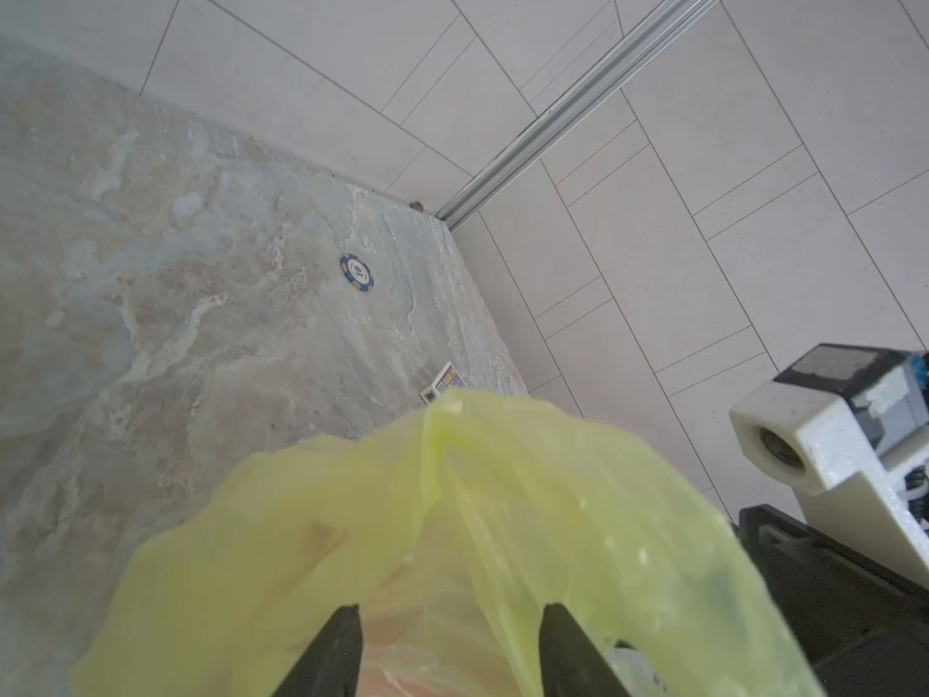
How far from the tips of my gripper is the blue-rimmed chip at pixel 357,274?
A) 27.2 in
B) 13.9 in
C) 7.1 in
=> B)
